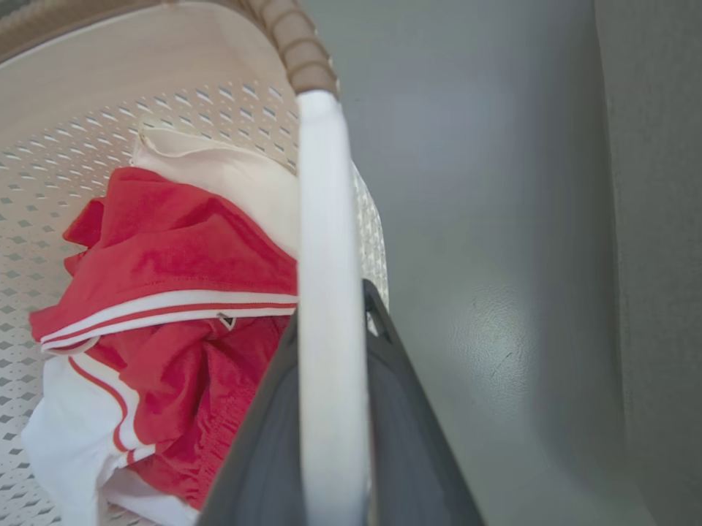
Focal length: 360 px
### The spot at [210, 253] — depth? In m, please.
0.157

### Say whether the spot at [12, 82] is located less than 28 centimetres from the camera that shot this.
yes

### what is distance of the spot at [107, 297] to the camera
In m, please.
0.153

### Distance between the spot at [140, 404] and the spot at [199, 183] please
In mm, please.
106

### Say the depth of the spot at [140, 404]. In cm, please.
14.8

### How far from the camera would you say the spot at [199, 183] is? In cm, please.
17.5

